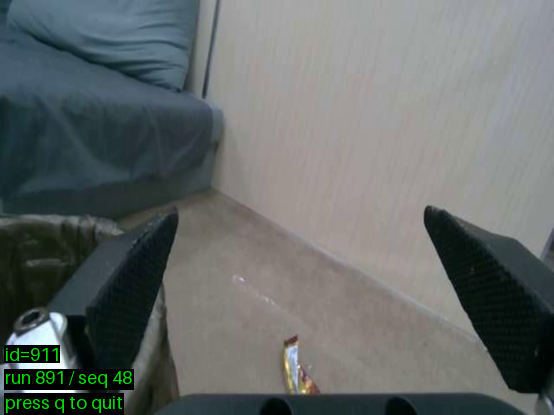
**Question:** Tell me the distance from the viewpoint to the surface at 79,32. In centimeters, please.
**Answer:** 100.2 cm

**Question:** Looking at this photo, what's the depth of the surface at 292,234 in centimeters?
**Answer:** 120.4 cm

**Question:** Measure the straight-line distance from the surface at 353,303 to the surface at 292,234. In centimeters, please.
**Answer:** 36.5 cm

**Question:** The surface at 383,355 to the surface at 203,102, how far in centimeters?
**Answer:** 93.0 cm

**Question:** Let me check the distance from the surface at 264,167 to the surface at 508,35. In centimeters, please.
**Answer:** 85.8 cm

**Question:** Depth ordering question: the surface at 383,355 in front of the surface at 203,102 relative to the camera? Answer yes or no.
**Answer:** yes

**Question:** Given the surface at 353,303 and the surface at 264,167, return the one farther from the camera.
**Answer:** the surface at 264,167

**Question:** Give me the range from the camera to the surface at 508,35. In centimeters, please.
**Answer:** 79.7 cm

